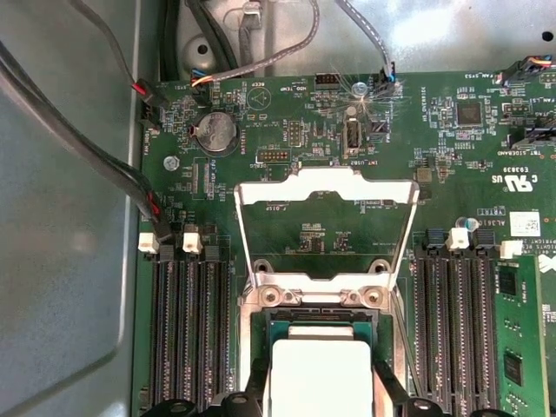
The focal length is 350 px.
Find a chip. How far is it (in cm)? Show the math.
Location: (467, 110)
Edges: (456, 113), (480, 113)
Size in pixels = 480 - 456 = 24 px
True size ≈ 1.1 cm
Depth = focal length · true size / size in pixels = 350 · 1.1 / 24 = 16.0 cm
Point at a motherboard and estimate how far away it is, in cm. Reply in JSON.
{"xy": [466, 135], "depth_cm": 16.2}
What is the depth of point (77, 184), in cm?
12.6
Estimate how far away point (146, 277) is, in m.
0.162
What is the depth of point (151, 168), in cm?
17.1
